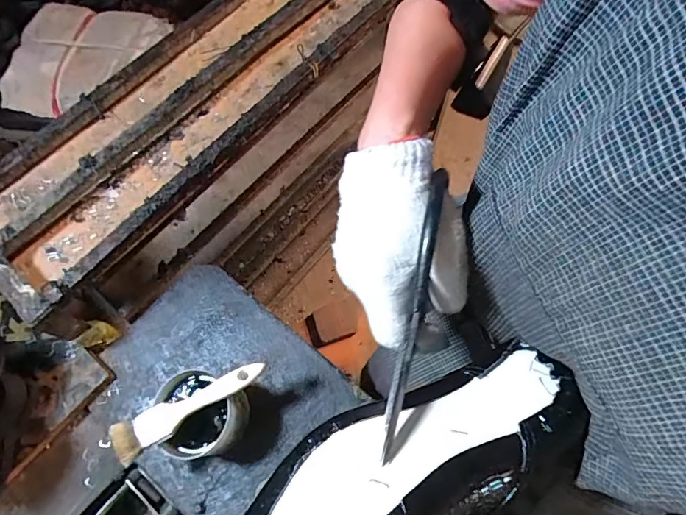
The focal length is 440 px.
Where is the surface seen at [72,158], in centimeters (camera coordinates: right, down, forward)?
(-37.6, -13.8, 60.6)

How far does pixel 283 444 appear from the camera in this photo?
53.6 centimetres

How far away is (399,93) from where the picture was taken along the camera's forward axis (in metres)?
0.297

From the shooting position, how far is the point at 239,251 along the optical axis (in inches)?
49.36

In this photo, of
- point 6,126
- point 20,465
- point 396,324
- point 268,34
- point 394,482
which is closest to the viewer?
point 394,482

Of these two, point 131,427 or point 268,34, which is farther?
point 268,34

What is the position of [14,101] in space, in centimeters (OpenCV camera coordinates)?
(-81.5, -38.8, 108.0)

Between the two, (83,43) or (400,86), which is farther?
(83,43)

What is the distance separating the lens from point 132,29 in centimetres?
110.0

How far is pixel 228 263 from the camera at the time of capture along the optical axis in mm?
1238

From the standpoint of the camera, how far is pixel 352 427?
263 mm

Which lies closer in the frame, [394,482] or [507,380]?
[394,482]

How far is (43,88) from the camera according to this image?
3.700 ft

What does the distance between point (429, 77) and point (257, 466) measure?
1.538ft

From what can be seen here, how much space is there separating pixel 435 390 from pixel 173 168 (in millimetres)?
474

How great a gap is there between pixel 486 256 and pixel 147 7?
6.107ft

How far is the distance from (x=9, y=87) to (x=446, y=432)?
4.344 ft

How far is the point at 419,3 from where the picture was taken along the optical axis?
32.6 cm

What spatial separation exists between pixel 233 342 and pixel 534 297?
44.5 centimetres

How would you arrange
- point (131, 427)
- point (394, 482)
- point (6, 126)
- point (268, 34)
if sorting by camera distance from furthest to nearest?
point (6, 126)
point (268, 34)
point (131, 427)
point (394, 482)

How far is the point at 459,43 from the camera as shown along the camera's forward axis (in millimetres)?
335

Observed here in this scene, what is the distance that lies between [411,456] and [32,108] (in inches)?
50.65

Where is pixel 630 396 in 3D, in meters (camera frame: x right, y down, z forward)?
(0.132, 0.064, 0.200)
